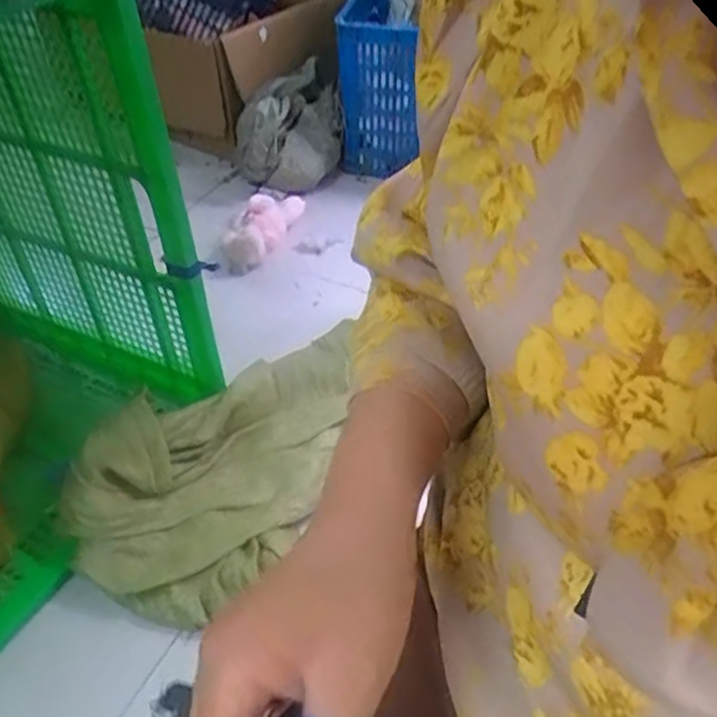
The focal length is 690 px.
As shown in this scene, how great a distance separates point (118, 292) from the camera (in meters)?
1.10

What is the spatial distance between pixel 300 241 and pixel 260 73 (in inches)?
20.46

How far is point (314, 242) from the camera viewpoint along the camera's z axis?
1.50 m

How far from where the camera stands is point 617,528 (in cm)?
21.5

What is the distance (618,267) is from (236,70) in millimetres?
1622

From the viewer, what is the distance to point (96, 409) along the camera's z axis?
1.16m

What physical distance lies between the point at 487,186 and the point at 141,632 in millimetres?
813

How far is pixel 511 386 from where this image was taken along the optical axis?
238mm

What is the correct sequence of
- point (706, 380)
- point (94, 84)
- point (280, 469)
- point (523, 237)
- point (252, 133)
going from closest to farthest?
point (706, 380)
point (523, 237)
point (94, 84)
point (280, 469)
point (252, 133)

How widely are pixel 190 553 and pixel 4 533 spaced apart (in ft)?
0.86

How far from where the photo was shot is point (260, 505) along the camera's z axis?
3.231 feet

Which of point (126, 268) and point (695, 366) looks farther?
point (126, 268)

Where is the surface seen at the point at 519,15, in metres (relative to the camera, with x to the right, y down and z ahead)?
(0.054, -0.115, 0.232)

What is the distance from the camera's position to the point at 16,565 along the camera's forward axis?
94.0 cm

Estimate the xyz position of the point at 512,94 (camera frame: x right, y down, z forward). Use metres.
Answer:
(0.054, -0.092, 0.242)

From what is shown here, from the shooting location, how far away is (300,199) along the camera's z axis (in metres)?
1.55

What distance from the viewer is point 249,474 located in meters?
1.02

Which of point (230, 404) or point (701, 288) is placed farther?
point (230, 404)

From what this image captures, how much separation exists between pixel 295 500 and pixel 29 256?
64.9 centimetres

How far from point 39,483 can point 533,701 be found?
0.91 metres

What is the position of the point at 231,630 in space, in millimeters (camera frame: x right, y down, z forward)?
(-45, 96, 244)

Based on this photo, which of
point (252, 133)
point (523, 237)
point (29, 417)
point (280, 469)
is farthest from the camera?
point (252, 133)

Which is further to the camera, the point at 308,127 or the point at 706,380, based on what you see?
the point at 308,127
